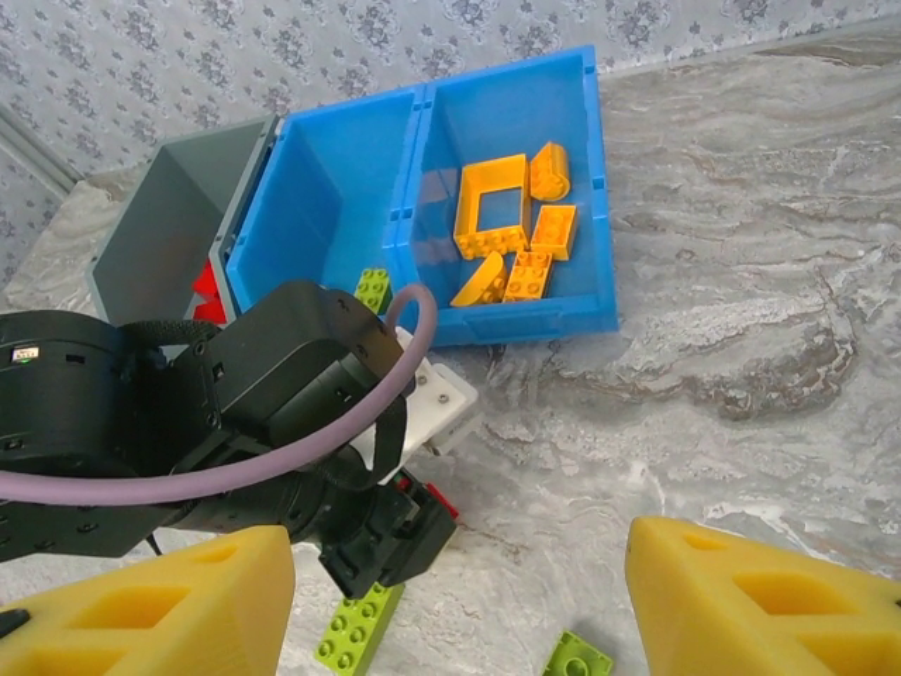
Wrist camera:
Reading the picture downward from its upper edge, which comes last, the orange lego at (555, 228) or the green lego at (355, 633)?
the green lego

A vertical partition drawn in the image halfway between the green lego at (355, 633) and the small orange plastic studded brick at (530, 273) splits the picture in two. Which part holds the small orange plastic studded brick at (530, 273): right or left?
right

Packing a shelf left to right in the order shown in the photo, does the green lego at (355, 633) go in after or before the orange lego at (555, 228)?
before

